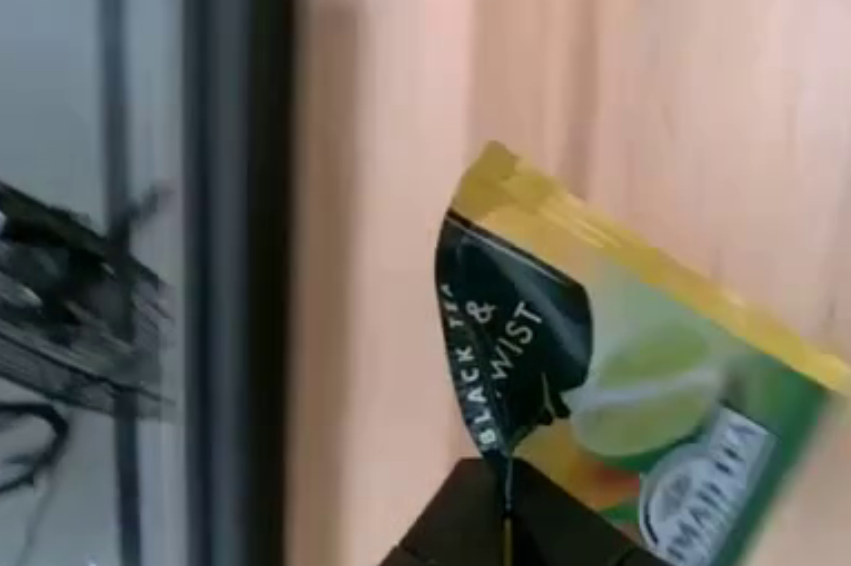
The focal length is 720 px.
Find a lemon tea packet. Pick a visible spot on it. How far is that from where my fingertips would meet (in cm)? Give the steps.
Where the fingertips would meet: pixel (498, 496), depth ≈ 11.0 cm
Lemon tea packet: pixel (636, 384), depth ≈ 10.7 cm
Forward = object depth - fingertip depth = 10.7 - 11.0 = -0.3 cm
Right of the fingertips ≈ 2.0 cm
Down from the fingertips ≈ -1.7 cm
Straight-line distance = √(forward² + right² + down²) = √((-0.3)² + 2.0² + (-1.7)²) = 2.6 cm
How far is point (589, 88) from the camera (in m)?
0.130
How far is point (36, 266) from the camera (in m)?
0.901
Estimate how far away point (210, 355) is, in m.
0.163
